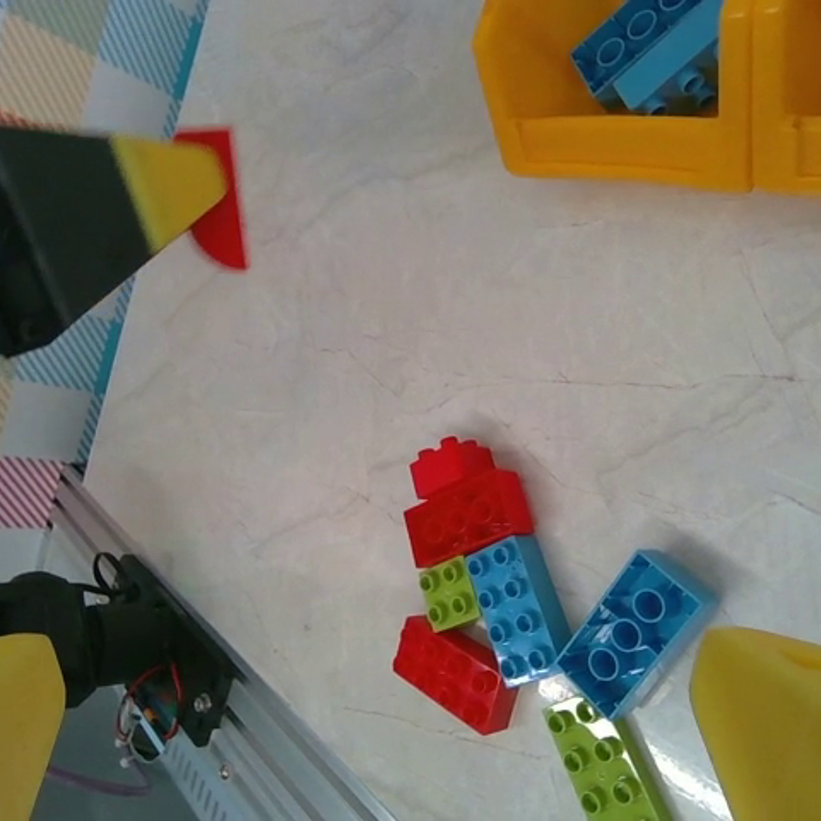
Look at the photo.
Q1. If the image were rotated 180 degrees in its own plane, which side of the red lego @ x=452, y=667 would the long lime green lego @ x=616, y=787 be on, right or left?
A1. Left.

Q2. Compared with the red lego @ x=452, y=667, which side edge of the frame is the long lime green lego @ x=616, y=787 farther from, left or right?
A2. Left.

